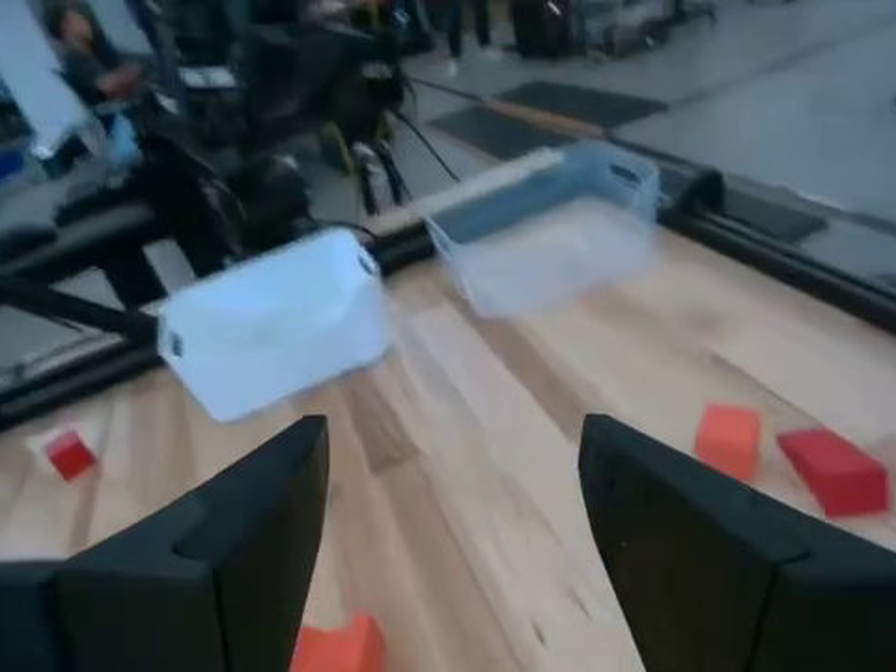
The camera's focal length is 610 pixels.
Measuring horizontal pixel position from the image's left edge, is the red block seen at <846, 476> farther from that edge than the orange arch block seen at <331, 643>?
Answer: yes
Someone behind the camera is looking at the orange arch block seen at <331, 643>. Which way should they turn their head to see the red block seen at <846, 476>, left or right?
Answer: right
